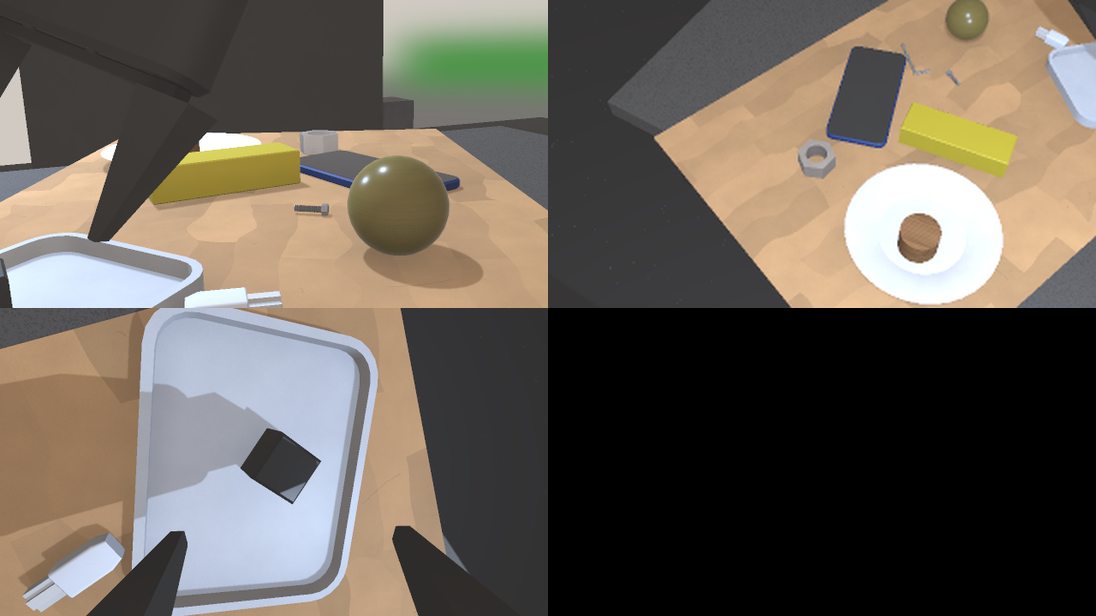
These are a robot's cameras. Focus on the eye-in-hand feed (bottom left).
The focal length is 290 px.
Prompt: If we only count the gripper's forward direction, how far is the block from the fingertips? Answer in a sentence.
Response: The block is 0.035 meters ahead.

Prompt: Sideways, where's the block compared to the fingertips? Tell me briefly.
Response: Estimate: 0.003 meters left.

